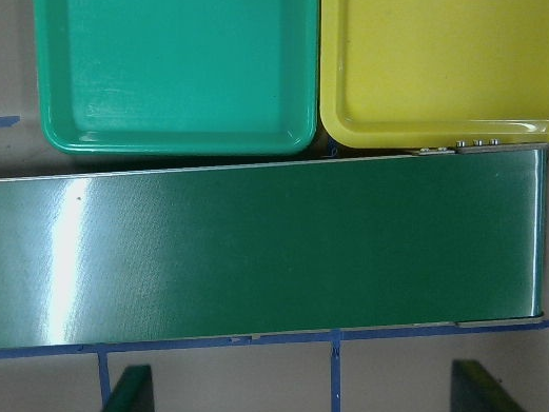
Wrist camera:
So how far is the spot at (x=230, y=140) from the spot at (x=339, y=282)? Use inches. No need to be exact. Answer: 6
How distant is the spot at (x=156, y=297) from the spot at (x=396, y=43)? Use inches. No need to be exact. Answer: 13
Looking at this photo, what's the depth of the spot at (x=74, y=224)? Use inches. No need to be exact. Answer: 16
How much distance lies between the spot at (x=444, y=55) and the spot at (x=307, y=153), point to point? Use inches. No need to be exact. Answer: 6
